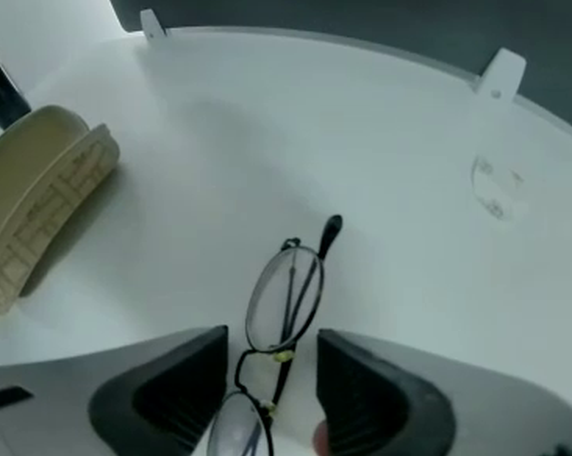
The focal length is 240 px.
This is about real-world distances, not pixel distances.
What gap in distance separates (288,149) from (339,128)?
4.7 centimetres

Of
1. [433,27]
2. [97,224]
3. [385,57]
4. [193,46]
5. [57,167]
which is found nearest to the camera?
[57,167]

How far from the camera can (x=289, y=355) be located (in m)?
0.11

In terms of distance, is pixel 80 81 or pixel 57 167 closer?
pixel 57 167

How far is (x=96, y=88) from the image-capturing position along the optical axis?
252mm

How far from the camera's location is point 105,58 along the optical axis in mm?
310

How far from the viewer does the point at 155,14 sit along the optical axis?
281 millimetres

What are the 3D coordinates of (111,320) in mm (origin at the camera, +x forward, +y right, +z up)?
(120, -105, -59)

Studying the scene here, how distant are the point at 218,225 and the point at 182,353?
0.267 ft

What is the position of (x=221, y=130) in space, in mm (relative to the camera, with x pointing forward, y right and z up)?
(182, -54, 81)

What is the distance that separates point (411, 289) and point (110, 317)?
0.18 meters

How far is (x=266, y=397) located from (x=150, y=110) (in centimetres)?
26.4

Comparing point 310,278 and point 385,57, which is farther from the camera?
point 385,57

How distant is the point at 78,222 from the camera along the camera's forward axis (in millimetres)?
150

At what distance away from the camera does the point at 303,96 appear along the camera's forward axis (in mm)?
197

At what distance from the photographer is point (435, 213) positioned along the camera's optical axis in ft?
0.46

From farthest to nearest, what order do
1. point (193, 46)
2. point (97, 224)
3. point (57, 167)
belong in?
point (193, 46) → point (97, 224) → point (57, 167)

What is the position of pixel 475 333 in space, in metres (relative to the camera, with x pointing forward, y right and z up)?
(0.108, 0.106, -0.060)

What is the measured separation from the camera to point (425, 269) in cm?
12.5

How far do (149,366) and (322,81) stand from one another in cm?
25.1

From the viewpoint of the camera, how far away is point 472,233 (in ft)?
0.43

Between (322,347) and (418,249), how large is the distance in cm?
7.9

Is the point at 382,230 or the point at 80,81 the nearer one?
the point at 382,230
